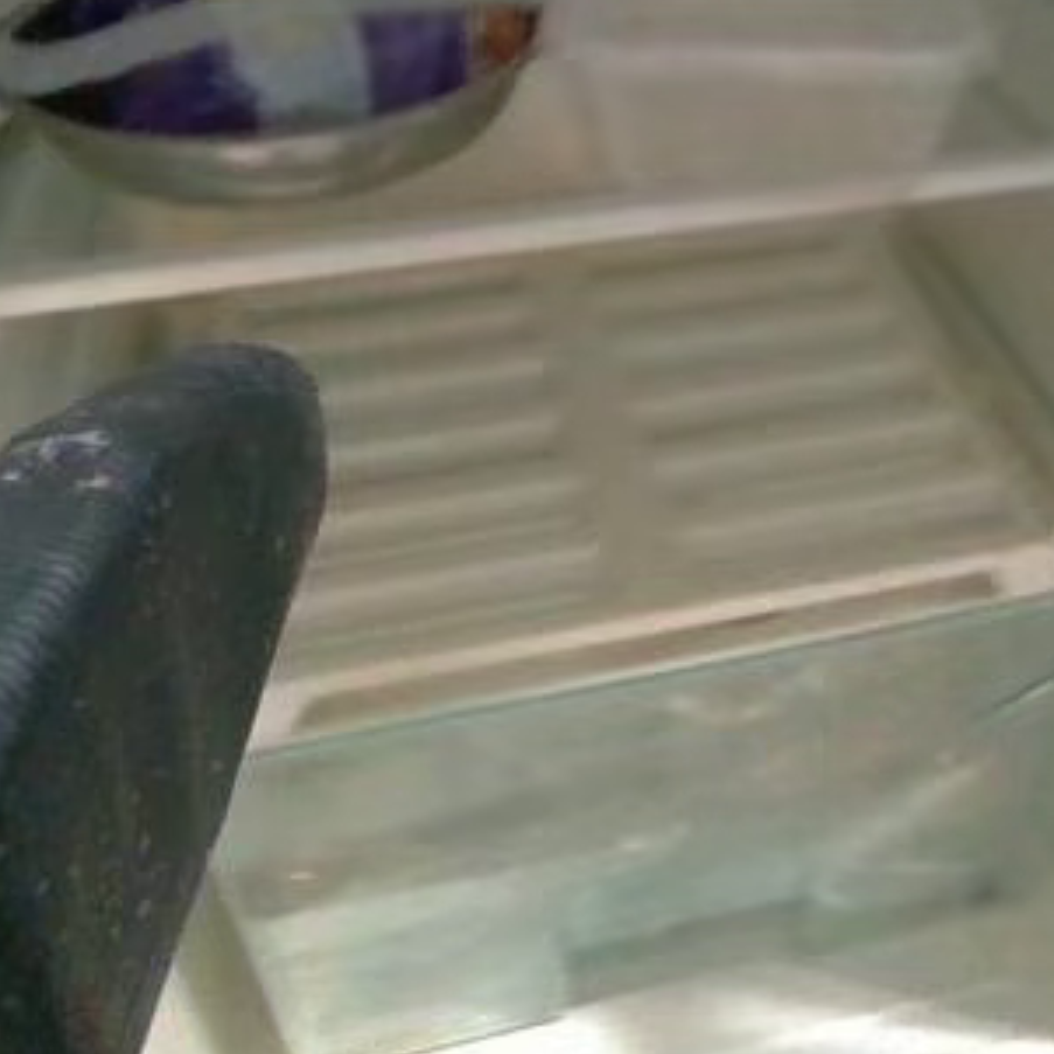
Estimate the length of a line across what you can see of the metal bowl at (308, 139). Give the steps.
True span ≈ 11.0 cm
Endpoints: (72, 159), (487, 124)
Span in pixels = √((487 - 72)² + (159 - 124)²) = 416 px
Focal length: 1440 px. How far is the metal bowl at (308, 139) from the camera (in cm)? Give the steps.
Depth = focal length × true span / span in pixels = 1440 × 11.0 / 416 = 38.1 cm
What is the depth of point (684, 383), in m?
0.57
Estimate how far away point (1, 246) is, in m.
0.36
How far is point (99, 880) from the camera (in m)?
0.07
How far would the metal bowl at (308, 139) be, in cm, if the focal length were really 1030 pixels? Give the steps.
Depth = focal length × true span / span in pixels = 1030 × 11.0 / 416 = 27.2 cm
